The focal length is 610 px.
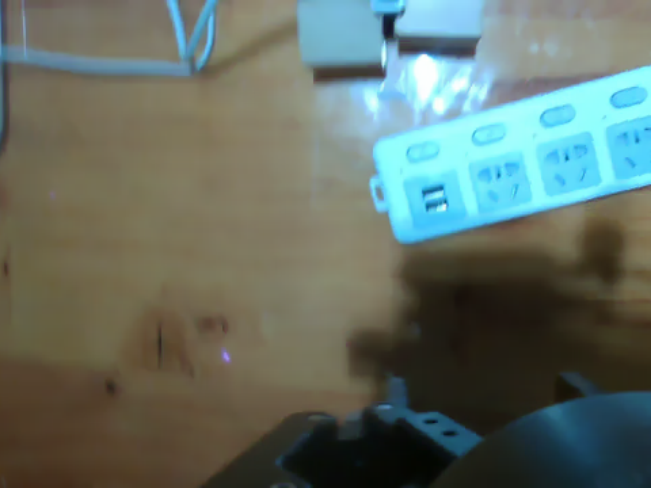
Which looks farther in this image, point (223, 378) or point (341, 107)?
point (223, 378)

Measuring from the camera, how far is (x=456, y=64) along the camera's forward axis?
39.0 cm

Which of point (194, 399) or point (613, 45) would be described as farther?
point (194, 399)

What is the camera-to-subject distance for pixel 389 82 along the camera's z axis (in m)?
0.398

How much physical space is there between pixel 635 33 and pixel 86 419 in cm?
47.2

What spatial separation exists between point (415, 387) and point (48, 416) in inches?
11.03

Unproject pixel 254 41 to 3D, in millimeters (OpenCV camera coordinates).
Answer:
(-46, -132, 405)

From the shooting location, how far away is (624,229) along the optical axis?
39.7 cm

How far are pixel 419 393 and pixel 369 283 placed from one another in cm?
9.0

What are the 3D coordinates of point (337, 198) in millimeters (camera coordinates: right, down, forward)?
(8, -31, 420)

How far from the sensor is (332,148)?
1.355 ft

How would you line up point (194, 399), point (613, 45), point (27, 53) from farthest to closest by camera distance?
point (194, 399) → point (27, 53) → point (613, 45)

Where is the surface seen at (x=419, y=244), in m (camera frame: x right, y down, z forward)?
(0.065, 0.000, 0.420)

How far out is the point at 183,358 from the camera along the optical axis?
0.461 metres

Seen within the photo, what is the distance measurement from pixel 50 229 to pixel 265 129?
171 mm

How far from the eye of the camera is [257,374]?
456 millimetres

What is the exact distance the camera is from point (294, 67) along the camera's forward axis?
40.5 centimetres

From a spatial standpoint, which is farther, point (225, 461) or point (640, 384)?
point (225, 461)

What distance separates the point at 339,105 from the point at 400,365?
18.8 centimetres

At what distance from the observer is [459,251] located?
41.6cm

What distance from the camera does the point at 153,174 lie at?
0.434 meters

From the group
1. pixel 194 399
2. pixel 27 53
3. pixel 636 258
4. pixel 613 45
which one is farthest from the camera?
pixel 194 399

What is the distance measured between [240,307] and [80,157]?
0.150 metres
